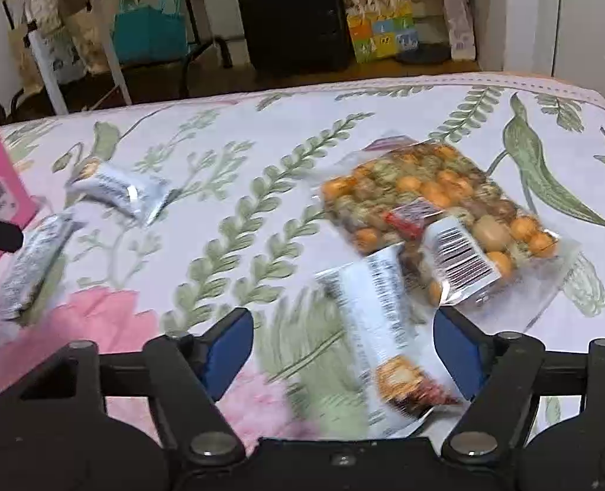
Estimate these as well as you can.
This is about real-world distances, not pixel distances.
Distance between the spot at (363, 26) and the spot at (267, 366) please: About 155.0 centimetres.
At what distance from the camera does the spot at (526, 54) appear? About 99.6 centimetres.
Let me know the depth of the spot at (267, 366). About 21.8 centimetres.
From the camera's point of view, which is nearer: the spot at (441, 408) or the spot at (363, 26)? The spot at (441, 408).
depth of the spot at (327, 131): About 37.0 centimetres.
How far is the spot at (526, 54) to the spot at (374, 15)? About 66.6 centimetres.
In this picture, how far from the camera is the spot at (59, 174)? About 41.8 centimetres.
